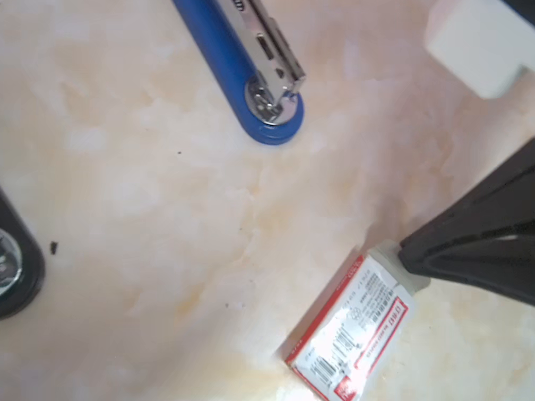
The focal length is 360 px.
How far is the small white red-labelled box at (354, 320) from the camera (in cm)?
19.6
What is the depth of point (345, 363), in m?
0.180
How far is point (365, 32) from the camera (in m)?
0.224
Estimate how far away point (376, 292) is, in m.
0.192
